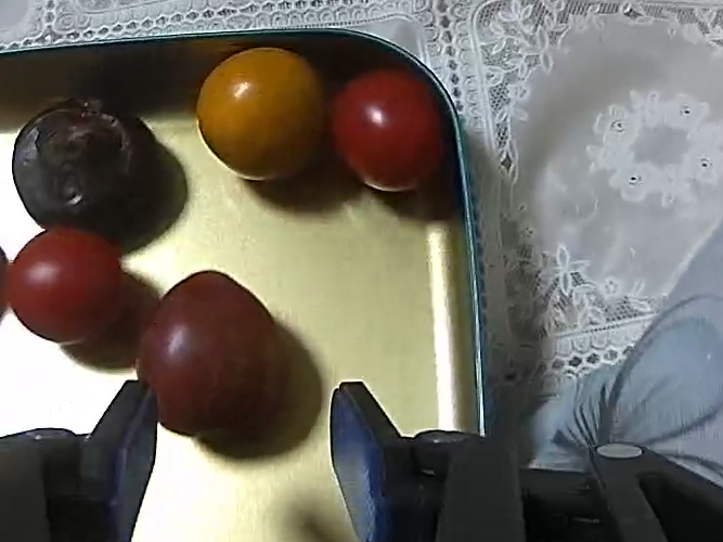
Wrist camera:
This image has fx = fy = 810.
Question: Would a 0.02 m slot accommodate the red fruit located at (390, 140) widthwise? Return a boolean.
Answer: false

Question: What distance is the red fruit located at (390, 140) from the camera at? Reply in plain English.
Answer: Around 0.219 m.

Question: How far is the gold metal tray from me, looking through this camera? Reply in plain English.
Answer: 0.229 m.

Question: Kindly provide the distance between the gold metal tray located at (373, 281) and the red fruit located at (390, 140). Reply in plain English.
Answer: The distance is about 0.041 m.

